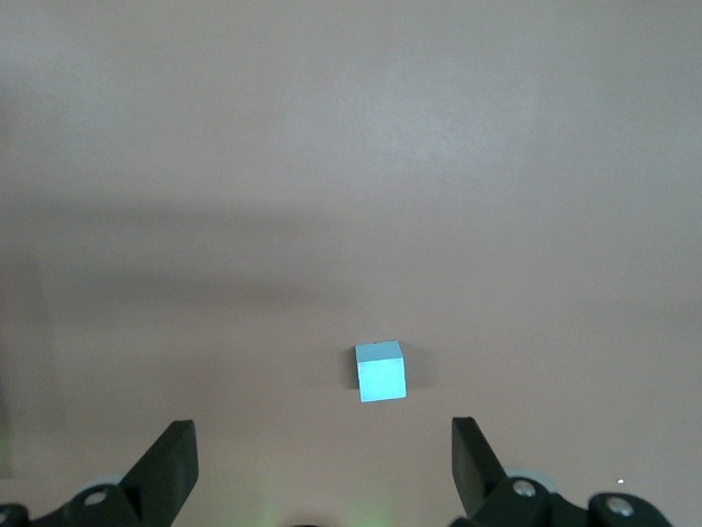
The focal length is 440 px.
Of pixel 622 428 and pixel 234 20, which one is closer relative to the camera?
pixel 234 20

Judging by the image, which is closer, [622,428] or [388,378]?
[388,378]

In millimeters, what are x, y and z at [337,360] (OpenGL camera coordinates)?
(-20, -141, -635)

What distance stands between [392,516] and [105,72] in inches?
30.21

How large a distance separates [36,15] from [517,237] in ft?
2.180

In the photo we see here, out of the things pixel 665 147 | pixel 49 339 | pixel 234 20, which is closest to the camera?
pixel 234 20

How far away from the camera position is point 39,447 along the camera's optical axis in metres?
0.659

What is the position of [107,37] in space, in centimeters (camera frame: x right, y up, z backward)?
(-29.8, 27.6, -52.9)

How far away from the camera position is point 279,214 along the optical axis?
1.914 feet

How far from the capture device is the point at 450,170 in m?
0.574

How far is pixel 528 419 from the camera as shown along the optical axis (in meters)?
0.664

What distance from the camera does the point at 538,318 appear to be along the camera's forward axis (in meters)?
0.625

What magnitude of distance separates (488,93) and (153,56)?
1.382 ft

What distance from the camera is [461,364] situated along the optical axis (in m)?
0.639

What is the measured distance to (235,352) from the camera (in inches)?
24.74

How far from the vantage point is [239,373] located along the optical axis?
2.088ft

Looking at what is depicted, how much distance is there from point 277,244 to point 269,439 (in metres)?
0.306
